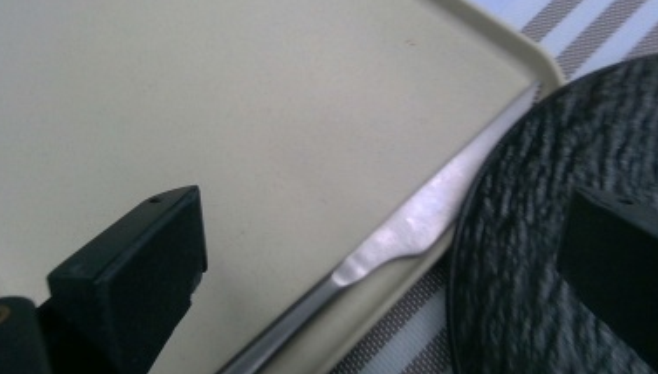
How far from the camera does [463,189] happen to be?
0.166m

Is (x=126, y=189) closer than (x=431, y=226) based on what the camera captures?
No

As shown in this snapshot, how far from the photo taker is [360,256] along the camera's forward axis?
6.56 inches

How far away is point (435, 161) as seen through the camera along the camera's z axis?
0.576ft

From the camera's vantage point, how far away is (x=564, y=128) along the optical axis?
150 mm

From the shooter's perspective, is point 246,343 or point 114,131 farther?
point 114,131

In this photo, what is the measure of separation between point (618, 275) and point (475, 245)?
67 millimetres

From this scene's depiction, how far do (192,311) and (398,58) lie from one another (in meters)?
0.157

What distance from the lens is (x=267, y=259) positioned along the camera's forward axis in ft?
0.575

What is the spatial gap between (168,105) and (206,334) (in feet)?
0.392

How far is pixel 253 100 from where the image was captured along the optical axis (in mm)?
200

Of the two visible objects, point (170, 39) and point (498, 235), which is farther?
point (170, 39)

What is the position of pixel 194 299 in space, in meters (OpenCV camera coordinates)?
(-0.060, 0.051, 0.175)

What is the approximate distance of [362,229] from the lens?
17.2cm

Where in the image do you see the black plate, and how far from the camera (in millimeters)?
(587, 144), 149 millimeters

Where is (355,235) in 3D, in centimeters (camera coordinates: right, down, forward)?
(1.2, 2.2, 17.2)

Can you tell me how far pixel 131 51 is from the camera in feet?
0.727
